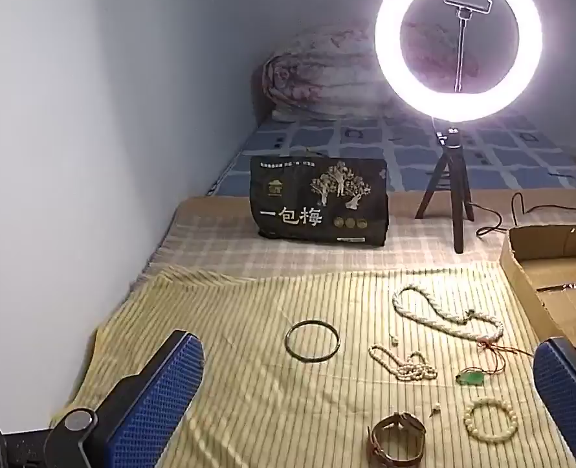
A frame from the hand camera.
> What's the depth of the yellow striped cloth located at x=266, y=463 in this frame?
0.365 m
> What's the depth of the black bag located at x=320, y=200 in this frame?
0.666 m
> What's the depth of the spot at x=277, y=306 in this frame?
0.565 m
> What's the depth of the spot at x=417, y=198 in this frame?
0.795 m
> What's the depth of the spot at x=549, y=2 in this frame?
1.359 m
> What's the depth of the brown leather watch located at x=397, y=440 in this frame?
0.367 m
